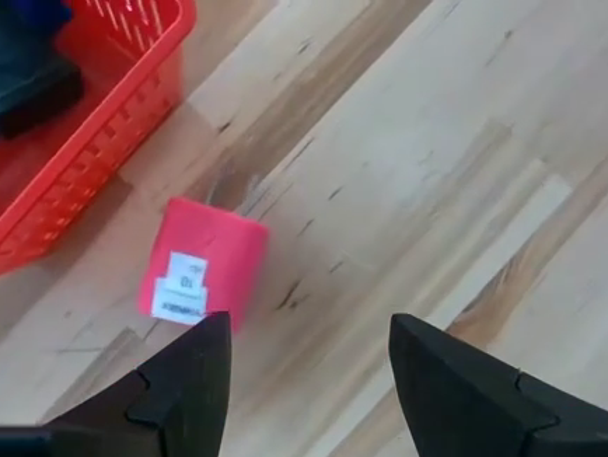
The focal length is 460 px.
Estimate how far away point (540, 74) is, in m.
0.169
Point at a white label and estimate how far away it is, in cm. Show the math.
Location: (180, 293)
Edges: (177, 321), (185, 253)
Apparent size = sqrt((185 - 177)^2 + (321 - 253)^2) = 68 px
Physical size: about 2.0 cm
Depth = focal length * physical size / apparent size = 460 * 2.0 / 68 = 13.5 cm
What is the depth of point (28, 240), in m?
0.147
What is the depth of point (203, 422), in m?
0.078
